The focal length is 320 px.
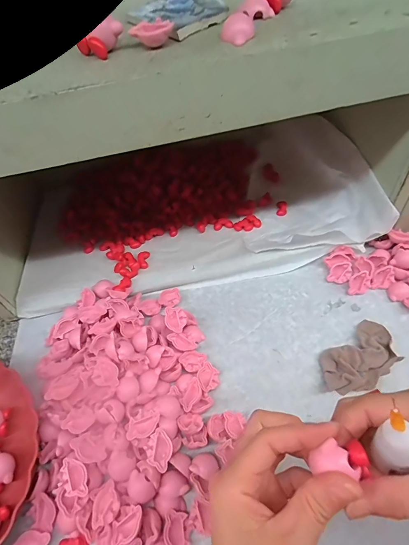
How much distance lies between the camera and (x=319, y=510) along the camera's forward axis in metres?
0.170

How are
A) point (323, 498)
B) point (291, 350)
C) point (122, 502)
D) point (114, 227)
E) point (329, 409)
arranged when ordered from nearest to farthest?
point (323, 498) → point (122, 502) → point (329, 409) → point (291, 350) → point (114, 227)

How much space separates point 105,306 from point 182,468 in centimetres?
22.4

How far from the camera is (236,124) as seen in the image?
29.8cm

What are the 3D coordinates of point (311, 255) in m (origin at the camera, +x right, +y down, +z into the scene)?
(0.167, -0.026, 0.492)

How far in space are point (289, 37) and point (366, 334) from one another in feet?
1.108

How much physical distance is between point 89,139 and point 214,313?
0.274 m

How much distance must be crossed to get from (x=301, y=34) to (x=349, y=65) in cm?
5.2

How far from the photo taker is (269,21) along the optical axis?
293mm

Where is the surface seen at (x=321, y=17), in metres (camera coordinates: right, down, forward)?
(0.105, -0.230, 0.284)

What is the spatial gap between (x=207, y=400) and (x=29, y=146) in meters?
0.315

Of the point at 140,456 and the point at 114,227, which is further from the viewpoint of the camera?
the point at 114,227

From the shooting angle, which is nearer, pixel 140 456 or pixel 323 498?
pixel 323 498

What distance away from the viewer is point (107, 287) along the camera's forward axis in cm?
45.1

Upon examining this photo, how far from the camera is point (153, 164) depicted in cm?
56.4

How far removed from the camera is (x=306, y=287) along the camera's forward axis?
467 millimetres

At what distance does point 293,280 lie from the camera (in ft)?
1.565

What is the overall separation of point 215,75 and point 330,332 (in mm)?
331

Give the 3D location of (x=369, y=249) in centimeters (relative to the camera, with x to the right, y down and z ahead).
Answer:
(25.9, -3.7, 49.7)

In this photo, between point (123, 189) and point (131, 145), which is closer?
point (131, 145)

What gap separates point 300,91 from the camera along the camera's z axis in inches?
11.27

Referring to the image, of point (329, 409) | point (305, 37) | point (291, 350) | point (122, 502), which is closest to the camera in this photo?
point (305, 37)

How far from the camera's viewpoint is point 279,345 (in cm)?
41.7
